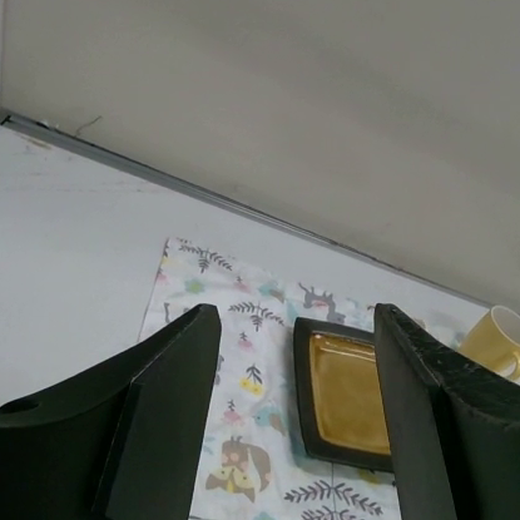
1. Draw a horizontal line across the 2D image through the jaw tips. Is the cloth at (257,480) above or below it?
Below.
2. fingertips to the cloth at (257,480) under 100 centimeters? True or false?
True.
